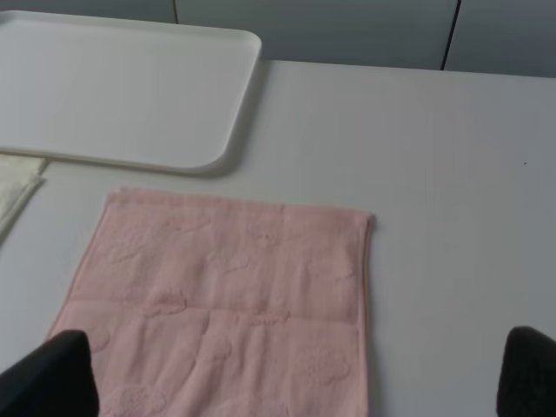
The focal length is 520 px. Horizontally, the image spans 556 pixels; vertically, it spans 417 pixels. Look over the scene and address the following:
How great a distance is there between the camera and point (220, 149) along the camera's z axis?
543mm

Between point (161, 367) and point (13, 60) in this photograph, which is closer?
point (161, 367)

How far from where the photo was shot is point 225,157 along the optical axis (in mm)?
536

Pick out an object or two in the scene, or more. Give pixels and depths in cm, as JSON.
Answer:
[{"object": "tray", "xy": [122, 86], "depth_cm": 61.8}, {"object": "cream towel", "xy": [17, 182], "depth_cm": 51.1}, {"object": "pink towel", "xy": [235, 287], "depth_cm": 42.7}]

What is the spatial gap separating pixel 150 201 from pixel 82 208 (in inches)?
2.46

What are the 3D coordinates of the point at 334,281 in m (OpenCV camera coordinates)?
(0.047, 0.057, 0.428)

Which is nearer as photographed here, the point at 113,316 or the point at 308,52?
the point at 113,316

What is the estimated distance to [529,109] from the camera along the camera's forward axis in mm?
588

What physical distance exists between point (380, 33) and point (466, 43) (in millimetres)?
118

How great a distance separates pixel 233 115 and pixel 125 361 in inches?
11.81

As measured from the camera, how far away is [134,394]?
1.207ft

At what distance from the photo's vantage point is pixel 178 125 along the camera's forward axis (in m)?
0.570

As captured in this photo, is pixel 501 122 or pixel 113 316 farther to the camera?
pixel 501 122

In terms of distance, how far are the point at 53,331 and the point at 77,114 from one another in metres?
0.273

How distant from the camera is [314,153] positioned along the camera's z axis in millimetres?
540

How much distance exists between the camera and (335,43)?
0.755 metres

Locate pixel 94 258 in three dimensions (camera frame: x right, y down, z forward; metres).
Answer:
(-0.156, 0.039, 0.449)

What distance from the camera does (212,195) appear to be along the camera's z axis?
49.9 cm
